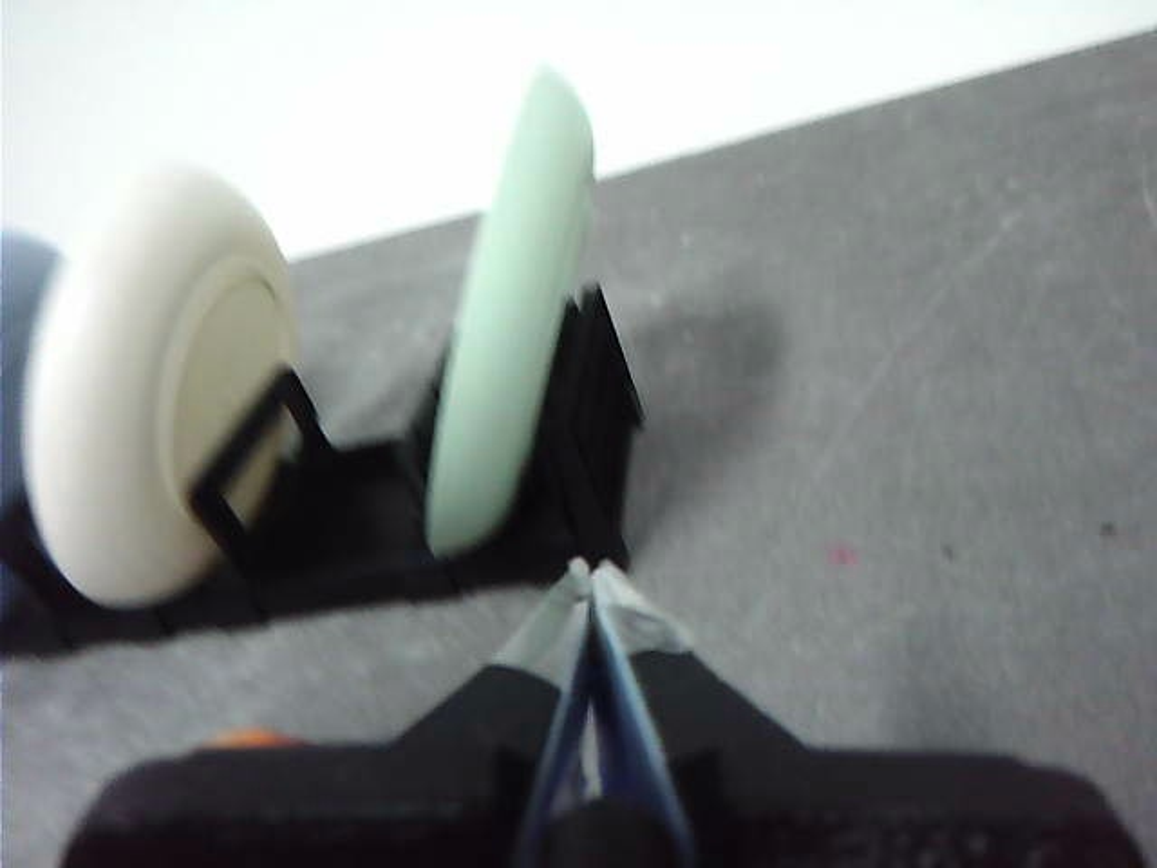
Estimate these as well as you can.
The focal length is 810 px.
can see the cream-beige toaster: no
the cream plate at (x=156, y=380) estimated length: 18 cm
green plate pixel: (x=516, y=299)
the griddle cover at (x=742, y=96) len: no griddle cover visible
